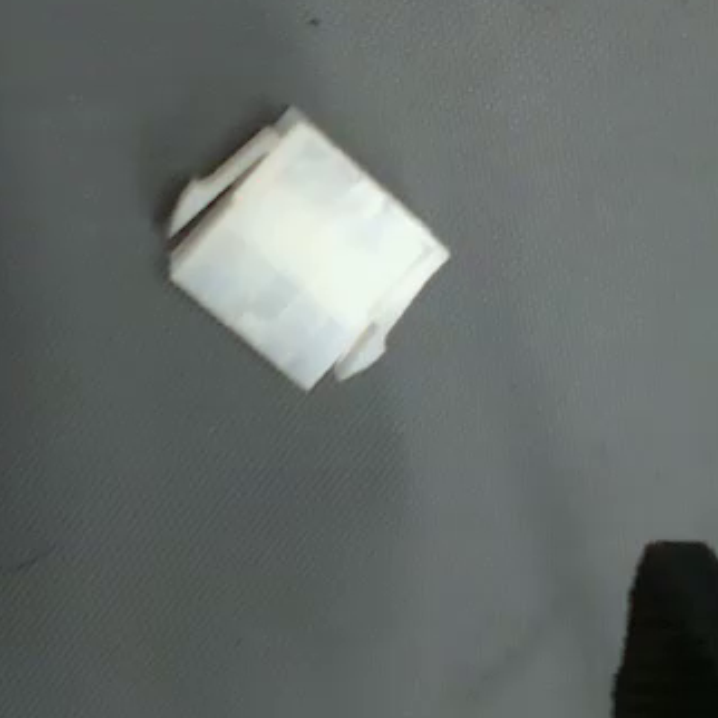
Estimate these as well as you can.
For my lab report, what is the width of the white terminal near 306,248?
2.9 centimeters
